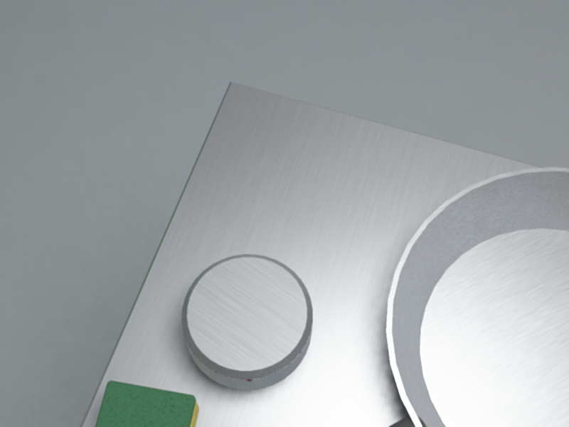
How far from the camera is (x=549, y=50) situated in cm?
144.3

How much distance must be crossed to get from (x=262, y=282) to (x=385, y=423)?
0.12 m

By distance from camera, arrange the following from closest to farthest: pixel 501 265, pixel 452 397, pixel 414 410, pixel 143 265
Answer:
pixel 414 410
pixel 452 397
pixel 501 265
pixel 143 265

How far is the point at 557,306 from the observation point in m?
0.57

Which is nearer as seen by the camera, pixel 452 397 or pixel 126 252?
pixel 452 397

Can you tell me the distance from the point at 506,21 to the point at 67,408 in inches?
38.11

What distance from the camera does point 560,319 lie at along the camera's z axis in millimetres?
569

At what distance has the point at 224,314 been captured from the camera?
1.765 ft

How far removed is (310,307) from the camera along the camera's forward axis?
543 mm

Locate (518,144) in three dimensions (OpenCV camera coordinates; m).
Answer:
(0.379, -0.112, 1.358)

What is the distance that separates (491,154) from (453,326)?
0.14 metres

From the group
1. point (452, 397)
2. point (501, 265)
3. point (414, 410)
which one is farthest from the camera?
point (501, 265)

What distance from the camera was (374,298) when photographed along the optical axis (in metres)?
0.58

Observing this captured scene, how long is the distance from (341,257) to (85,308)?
725 mm

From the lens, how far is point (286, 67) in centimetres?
142.6

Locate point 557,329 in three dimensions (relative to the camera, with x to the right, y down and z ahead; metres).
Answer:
(0.184, 0.078, 0.566)

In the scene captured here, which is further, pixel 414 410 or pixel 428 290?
pixel 428 290

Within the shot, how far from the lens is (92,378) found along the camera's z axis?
1.18 metres

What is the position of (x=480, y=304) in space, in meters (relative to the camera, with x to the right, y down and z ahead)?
(0.134, 0.062, 0.574)

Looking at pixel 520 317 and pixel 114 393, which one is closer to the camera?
pixel 114 393

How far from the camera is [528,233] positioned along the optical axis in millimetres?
598

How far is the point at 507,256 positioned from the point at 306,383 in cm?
16.8

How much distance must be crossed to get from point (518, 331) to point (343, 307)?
0.387 feet
